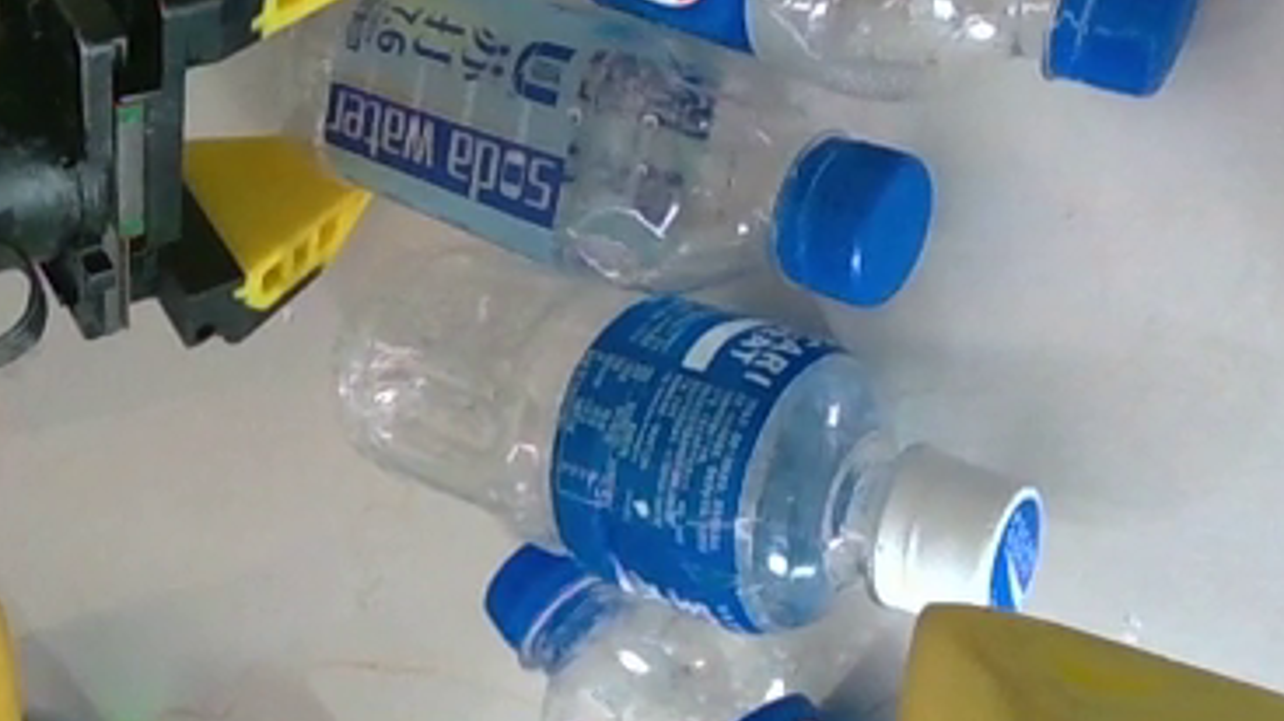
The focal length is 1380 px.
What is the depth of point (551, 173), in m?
0.295
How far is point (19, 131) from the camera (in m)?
0.279
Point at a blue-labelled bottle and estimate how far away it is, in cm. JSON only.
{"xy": [607, 145], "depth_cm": 29.0}
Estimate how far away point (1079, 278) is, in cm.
27.4
